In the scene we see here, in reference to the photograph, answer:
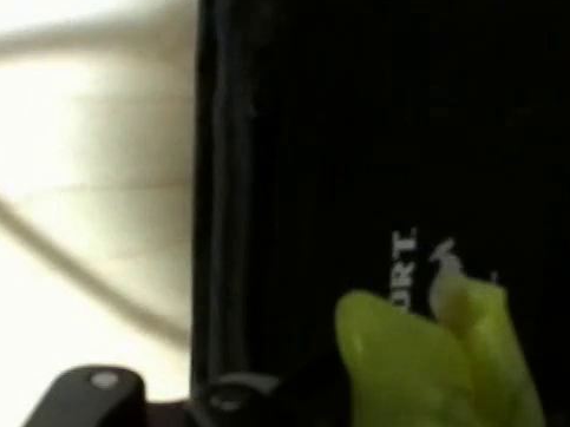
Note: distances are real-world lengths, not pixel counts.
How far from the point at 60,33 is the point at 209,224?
51 mm

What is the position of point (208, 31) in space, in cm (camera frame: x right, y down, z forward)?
(-1.5, -3.6, 17.4)

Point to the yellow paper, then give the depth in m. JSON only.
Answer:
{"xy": [447, 422], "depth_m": 0.137}

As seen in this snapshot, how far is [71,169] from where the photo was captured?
7.53 inches

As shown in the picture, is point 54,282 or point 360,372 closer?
point 360,372

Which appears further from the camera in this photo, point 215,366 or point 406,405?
point 215,366

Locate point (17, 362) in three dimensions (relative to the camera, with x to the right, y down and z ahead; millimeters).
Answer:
(-65, 36, 206)

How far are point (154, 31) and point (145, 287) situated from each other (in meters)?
0.059

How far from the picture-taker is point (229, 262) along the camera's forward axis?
17.3 centimetres

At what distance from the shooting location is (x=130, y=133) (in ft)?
0.621

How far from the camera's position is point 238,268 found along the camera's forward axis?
17.3 centimetres

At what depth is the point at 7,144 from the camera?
18.9 centimetres

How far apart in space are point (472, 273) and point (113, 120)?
0.271 ft

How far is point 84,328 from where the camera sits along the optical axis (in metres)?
0.204

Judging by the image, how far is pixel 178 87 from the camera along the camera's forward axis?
18.6 cm

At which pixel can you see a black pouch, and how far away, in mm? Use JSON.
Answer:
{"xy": [465, 104], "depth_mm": 169}

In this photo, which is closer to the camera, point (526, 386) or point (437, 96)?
point (526, 386)

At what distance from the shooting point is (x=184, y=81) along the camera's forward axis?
0.610 feet

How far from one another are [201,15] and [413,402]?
3.47 inches
